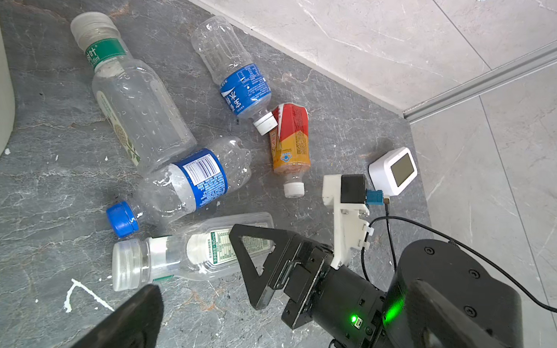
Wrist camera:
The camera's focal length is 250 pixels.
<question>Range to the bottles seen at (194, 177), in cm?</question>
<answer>27.0</answer>
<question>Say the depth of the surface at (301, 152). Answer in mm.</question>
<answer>373</answer>
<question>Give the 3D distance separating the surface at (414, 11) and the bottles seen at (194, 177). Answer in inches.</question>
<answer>19.2</answer>
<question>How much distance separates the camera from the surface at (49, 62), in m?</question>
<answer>0.264</answer>
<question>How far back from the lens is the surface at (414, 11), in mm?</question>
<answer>453</answer>
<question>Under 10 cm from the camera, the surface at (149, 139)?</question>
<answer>no</answer>
